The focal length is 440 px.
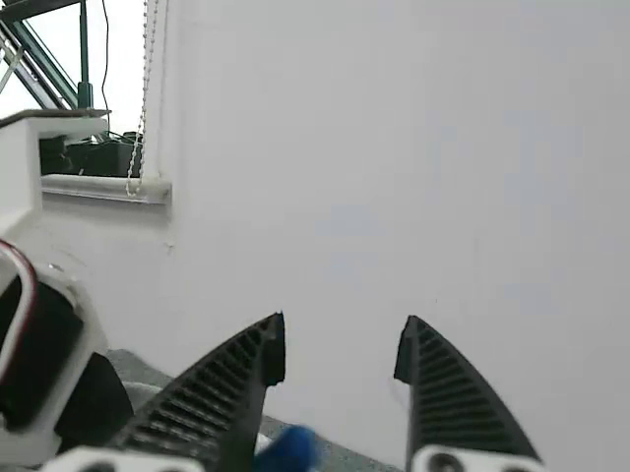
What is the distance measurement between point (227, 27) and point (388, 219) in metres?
0.309

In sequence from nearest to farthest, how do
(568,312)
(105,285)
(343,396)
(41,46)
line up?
(568,312) < (343,396) < (105,285) < (41,46)

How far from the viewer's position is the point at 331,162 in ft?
1.573

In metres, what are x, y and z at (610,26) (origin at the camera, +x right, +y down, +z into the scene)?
(0.221, -0.162, 0.340)

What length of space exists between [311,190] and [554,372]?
0.292 meters

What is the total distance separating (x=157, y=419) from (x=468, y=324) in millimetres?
368

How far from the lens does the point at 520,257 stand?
15.10 inches

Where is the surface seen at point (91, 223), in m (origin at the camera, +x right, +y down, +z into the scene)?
(-0.371, -0.020, 0.709)

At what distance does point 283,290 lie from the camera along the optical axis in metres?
0.522

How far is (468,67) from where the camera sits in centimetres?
39.7

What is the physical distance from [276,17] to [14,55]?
3.305 feet

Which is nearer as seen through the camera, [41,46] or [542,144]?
[542,144]

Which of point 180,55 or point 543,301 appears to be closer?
point 543,301

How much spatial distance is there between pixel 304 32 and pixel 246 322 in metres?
0.344

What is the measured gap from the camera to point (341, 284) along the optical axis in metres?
0.482

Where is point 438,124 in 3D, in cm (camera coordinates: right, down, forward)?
(10.7, -10.5, 41.5)

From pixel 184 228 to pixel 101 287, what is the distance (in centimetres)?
21.4

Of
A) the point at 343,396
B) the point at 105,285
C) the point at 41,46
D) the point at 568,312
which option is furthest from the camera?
the point at 41,46

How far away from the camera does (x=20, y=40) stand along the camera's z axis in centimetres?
111.0

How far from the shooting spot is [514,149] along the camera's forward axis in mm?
383

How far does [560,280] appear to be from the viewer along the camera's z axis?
0.365 m

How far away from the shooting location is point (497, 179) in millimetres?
392
